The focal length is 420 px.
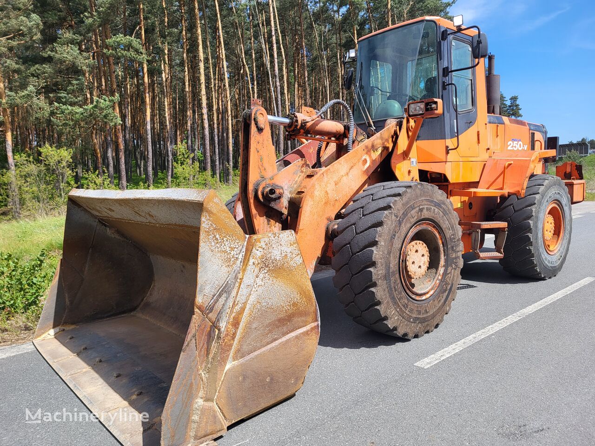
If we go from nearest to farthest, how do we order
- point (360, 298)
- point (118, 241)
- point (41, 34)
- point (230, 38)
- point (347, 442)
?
1. point (347, 442)
2. point (360, 298)
3. point (118, 241)
4. point (41, 34)
5. point (230, 38)

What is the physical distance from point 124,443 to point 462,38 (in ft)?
17.4

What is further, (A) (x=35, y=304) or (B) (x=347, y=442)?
(A) (x=35, y=304)

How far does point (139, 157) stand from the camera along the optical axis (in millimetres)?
43031

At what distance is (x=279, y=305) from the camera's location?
2.57 m

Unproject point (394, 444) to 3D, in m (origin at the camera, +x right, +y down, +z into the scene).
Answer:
(0.53, 1.22, 2.29)

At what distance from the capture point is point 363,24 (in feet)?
85.9

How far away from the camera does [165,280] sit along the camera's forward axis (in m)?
3.92

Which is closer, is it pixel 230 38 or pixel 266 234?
pixel 266 234

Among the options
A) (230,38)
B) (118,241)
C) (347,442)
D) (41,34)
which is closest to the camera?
(347,442)

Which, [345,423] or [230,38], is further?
[230,38]

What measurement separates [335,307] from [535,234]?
2955 millimetres

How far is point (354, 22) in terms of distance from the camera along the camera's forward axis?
993 inches

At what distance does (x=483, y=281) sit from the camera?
19.1ft

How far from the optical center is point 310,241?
3.41m

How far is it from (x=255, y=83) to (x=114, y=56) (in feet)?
32.4

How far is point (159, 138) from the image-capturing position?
42.2 metres

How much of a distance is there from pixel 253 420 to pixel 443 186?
3.64 metres

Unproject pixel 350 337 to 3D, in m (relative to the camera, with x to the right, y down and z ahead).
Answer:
(0.48, 1.04, 3.79)

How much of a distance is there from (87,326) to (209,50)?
24.7 metres

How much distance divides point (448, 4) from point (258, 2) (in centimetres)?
1226

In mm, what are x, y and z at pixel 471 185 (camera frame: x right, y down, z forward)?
(2279, -496, 5445)

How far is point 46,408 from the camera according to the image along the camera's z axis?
2.71 metres
